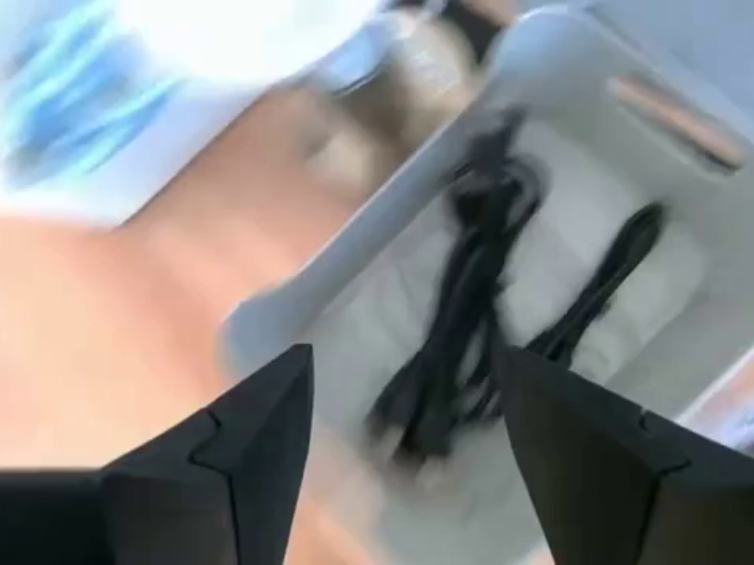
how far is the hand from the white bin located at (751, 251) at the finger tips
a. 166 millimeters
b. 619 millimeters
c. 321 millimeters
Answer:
a
